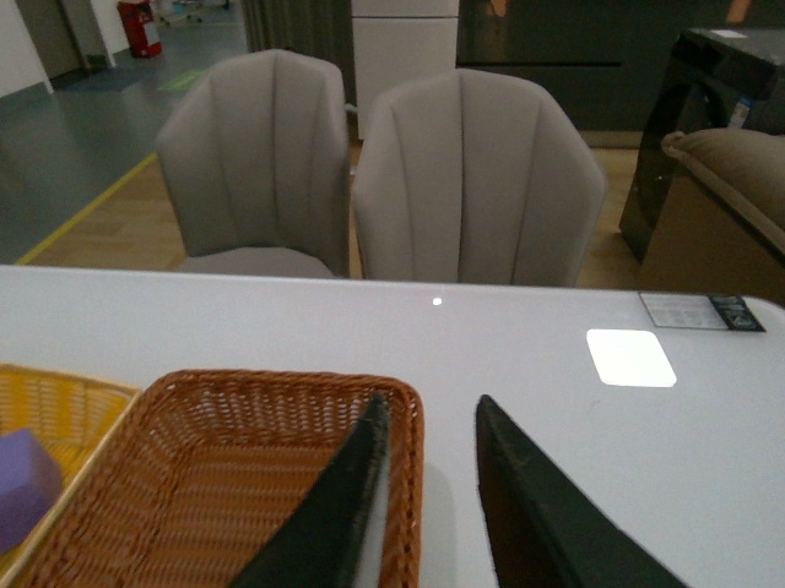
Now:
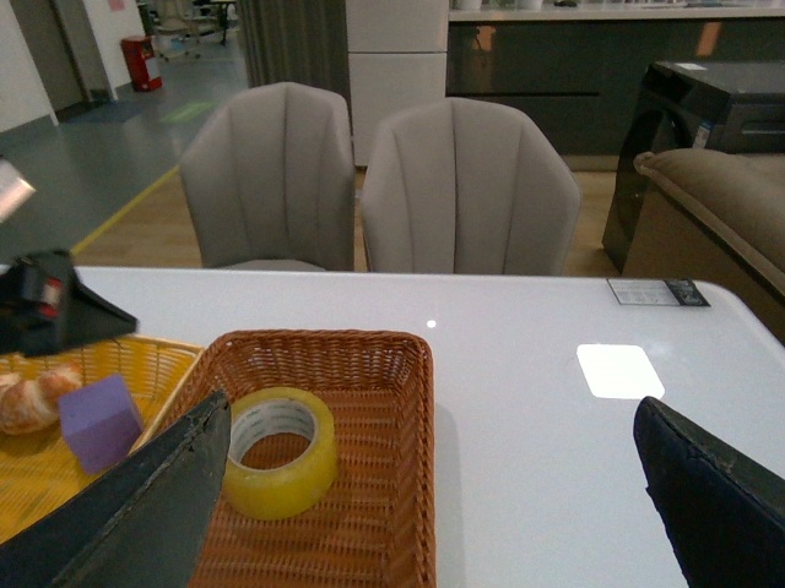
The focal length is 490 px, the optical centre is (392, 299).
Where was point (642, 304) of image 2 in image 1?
[681, 327]
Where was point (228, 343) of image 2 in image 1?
[170, 387]
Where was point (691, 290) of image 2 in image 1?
[741, 310]
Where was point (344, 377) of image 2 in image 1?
[314, 431]
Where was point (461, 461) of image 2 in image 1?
[457, 550]
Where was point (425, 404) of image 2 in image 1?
[410, 486]
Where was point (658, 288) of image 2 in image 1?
[700, 306]
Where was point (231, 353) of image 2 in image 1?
[173, 399]
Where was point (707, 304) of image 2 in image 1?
[761, 329]
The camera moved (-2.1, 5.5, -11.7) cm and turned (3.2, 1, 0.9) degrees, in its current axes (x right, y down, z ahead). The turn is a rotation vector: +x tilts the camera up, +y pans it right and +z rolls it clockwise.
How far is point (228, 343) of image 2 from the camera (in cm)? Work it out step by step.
In image 1: (170, 387)
Lens distortion: small
Corrected for the turn = (170, 387) rotated by (-3.2, -1, -0.9) degrees = (159, 420)
Shift in y = 420 - 343 = 77 px
Pixels from centre = 420 - 299 = 121 px
Depth = (focal length * move down - pixels from centre * move ahead) / shift = (490 * 5.5 - 121 * (-11.7)) / 77 = (2695 - (-1415.7)) / 77 = 4110.7 / 77 = 53.4 cm
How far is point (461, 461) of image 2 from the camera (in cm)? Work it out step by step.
In image 1: (457, 550)
Lens distortion: small
Corrected for the turn = (457, 550) rotated by (-3.2, -1, -0.9) degrees = (454, 584)
Shift in y = 584 - 461 = 123 px
Pixels from centre = 584 - 299 = 285 px
Depth = (focal length * move down - pixels from centre * move ahead) / shift = (490 * 5.5 - 285 * (-11.7)) / 123 = (2695 - (-3334.5)) / 123 = 6029.5 / 123 = 49.0 cm
